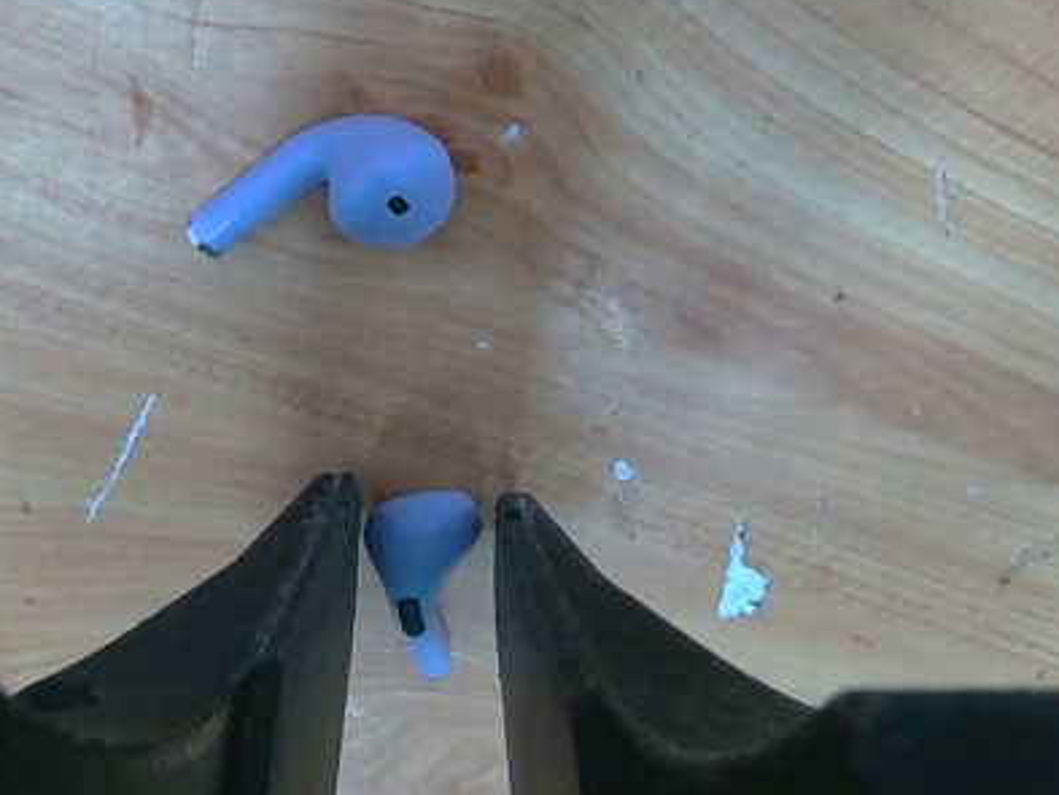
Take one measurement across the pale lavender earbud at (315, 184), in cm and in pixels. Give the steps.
Real span: about 2.8 cm
Edges: (228, 188), (454, 178)
Span in pixels = sqrt((454 - 228)^2 + (188 - 178)^2) = 226 px
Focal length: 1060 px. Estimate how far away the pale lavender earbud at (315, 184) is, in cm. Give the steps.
Distance = focal length * real span / span in pixels = 1060 * 2.8 / 226 = 13.1 cm
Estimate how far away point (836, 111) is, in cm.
13.2
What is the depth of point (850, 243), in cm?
13.9
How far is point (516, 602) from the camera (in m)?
0.110
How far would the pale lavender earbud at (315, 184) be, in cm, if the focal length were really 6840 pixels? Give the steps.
Distance = focal length * real span / span in pixels = 6840 * 2.8 / 226 = 84.7 cm
